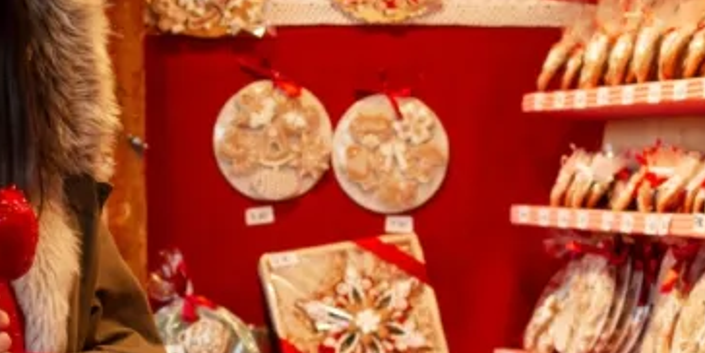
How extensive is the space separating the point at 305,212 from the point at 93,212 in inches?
102

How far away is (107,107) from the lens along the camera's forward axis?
207 cm

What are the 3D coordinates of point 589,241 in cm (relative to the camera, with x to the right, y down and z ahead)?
(65, 18, 426)

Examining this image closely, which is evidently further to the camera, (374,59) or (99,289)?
(374,59)

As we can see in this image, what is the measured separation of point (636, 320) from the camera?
4011mm

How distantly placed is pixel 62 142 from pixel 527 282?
301cm

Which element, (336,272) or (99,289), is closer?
(99,289)

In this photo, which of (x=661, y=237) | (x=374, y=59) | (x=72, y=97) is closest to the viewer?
(x=72, y=97)

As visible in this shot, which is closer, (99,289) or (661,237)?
(99,289)

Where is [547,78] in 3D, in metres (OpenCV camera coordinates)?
(0.53, -0.27, 4.20)

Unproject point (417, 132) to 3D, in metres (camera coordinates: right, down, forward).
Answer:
(0.20, -0.13, 4.69)

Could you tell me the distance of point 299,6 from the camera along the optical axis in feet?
15.0

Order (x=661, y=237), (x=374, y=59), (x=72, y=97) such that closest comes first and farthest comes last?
(x=72, y=97) < (x=661, y=237) < (x=374, y=59)

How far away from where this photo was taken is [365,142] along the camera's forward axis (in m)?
4.63

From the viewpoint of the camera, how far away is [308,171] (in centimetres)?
458

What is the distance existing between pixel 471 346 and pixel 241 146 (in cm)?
96

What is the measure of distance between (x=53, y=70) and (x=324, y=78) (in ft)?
8.54

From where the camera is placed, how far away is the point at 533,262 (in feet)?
15.9

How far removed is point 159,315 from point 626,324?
1.23 metres

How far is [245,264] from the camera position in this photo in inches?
180

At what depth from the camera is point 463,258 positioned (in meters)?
4.77

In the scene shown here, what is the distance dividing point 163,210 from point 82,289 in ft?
8.31

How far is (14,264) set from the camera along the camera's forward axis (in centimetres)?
170
